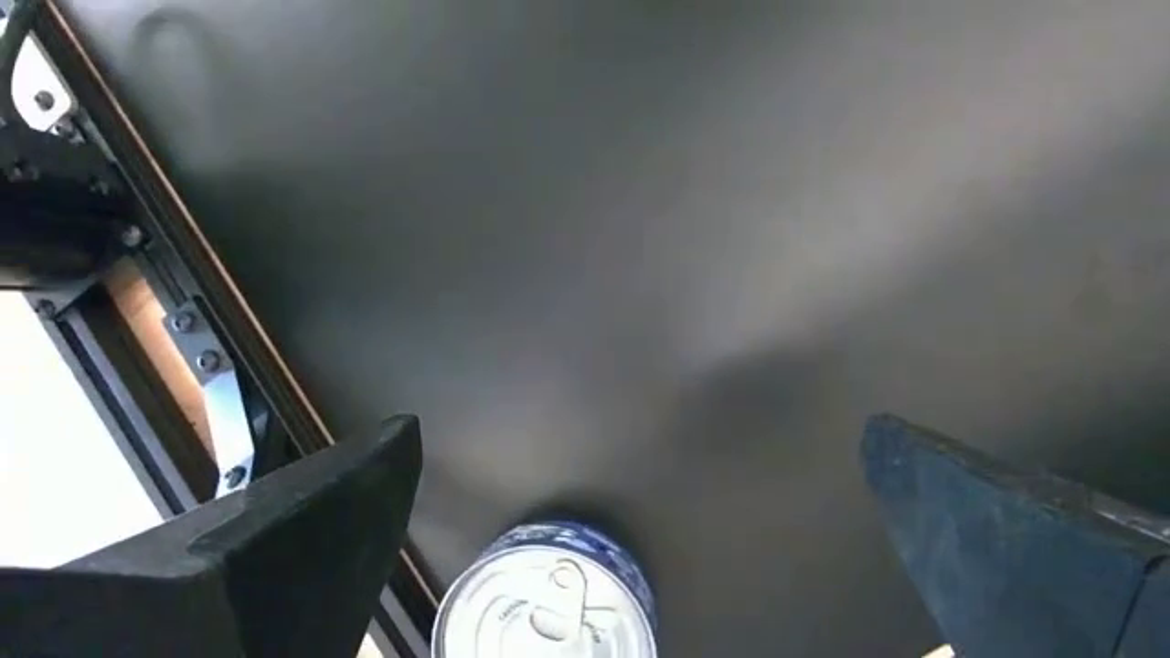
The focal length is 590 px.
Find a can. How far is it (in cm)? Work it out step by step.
Position in the image: (551, 600)
Endpoints: (450, 589), (649, 589)
Size in the image = 649 - 450 = 199 px
Actual size: about 8.0 cm
Distance = focal length * actual size / size in the image = 590 * 8.0 / 199 = 23.7 cm
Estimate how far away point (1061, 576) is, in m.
0.067
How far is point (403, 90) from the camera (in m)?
0.261
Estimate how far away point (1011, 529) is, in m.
0.073
